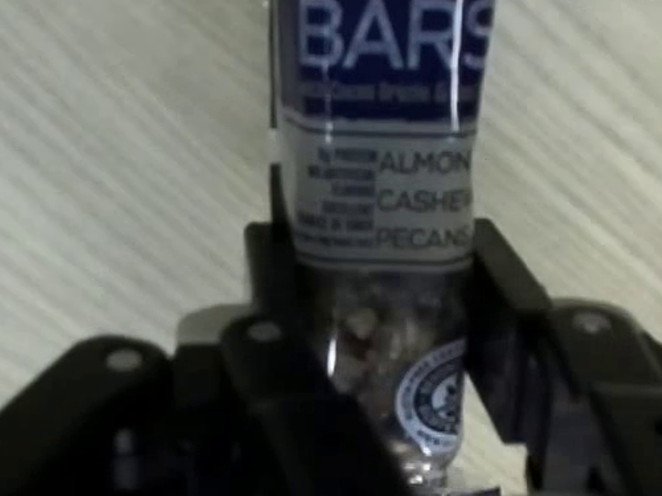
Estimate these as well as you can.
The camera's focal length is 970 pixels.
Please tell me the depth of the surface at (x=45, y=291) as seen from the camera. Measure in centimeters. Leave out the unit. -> 22.6
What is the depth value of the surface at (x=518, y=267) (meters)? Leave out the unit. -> 0.155
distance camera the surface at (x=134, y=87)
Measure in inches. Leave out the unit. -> 8.1
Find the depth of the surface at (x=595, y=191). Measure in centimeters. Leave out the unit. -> 23.6
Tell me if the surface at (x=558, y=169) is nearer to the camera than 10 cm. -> nope
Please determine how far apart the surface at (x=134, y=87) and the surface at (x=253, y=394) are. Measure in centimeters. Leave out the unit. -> 11.1
